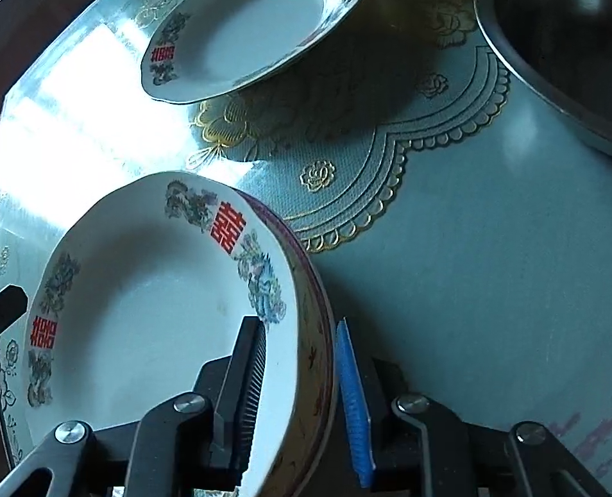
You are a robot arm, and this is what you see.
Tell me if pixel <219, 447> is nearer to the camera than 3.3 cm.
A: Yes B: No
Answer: B
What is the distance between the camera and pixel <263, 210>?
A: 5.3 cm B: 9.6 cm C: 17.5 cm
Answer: C
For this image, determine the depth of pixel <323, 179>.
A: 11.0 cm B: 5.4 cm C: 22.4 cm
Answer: C
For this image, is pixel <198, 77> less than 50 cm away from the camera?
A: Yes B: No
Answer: A
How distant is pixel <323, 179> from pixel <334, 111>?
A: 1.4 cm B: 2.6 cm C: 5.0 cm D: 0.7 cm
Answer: C
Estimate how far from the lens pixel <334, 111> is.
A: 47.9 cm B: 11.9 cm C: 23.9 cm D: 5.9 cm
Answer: C
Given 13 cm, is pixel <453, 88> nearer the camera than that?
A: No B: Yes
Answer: A
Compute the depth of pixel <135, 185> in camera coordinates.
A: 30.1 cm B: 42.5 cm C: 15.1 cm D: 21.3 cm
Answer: D
